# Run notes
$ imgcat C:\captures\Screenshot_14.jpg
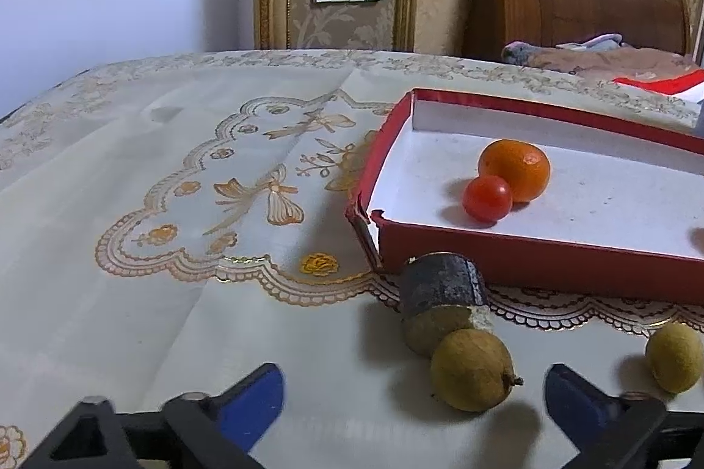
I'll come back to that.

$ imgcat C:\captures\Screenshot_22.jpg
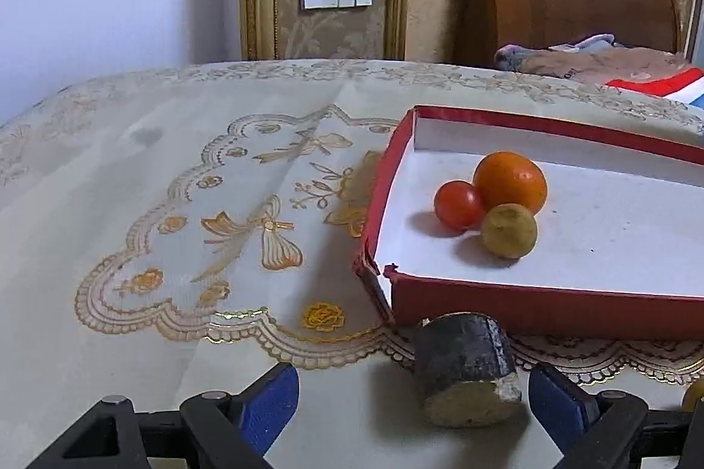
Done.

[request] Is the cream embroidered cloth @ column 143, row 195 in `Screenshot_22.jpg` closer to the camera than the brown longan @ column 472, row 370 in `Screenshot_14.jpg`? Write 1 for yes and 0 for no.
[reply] 0
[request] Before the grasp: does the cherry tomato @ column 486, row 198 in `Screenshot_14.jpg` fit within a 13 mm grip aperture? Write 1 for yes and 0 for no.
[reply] 0
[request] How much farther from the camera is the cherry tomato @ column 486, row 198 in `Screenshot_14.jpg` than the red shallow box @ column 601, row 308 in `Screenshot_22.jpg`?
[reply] 73 mm
